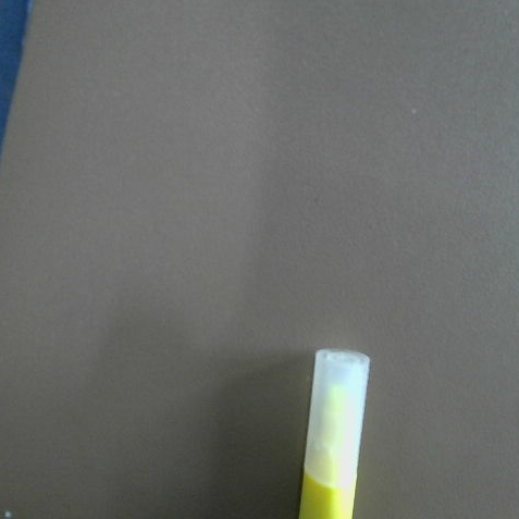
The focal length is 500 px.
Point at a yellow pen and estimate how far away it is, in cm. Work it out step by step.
Position in the image: (340, 383)
Edge pixels: (308, 432), (360, 438)
Size in pixels = √((360 − 308)² + (438 − 432)²) = 52 px
Physical size ≈ 1.5 cm
Distance = focal length × physical size ÷ size in pixels = 500 × 1.5 ÷ 52 = 14.4 cm
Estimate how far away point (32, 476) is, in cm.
15.3
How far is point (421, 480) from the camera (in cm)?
15.6
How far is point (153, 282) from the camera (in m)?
0.15
